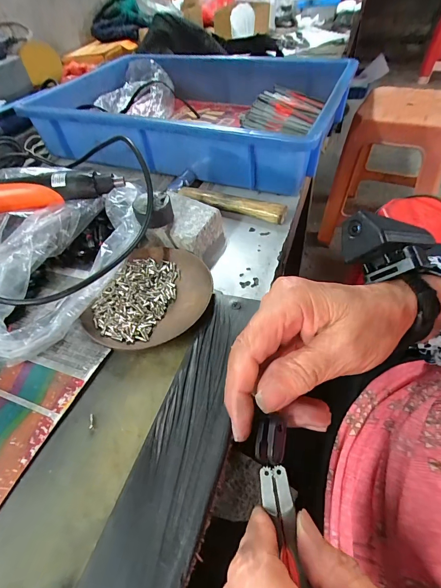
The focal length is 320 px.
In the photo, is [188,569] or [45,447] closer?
[188,569]

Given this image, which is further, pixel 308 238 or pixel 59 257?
pixel 308 238

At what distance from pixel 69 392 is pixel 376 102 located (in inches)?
46.82

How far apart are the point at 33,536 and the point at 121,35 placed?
3.156 ft

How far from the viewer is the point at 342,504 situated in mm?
259

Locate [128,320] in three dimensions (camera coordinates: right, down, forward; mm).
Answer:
(-75, 22, 265)

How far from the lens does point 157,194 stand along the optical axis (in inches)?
12.90

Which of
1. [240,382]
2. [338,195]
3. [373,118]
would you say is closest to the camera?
[240,382]

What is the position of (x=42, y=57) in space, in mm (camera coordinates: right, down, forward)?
(-335, -444, 607)

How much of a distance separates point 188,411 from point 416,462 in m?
0.145

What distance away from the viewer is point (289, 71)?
52.6 cm

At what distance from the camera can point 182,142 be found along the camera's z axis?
390 mm

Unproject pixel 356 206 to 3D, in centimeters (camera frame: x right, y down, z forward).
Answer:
(63.9, -41.2, 151.6)

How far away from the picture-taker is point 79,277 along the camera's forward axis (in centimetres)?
32.4

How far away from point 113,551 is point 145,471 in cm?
3.9

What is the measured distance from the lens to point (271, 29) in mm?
991

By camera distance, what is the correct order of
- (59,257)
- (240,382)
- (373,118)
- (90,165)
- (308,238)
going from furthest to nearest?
(308,238), (373,118), (90,165), (59,257), (240,382)

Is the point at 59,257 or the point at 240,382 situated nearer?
the point at 240,382

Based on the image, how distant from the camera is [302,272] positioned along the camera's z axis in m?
1.129

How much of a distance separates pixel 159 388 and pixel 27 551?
114mm

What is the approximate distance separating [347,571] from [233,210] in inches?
12.74

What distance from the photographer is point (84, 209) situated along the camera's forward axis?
33.5cm

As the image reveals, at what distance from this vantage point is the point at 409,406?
0.813 feet
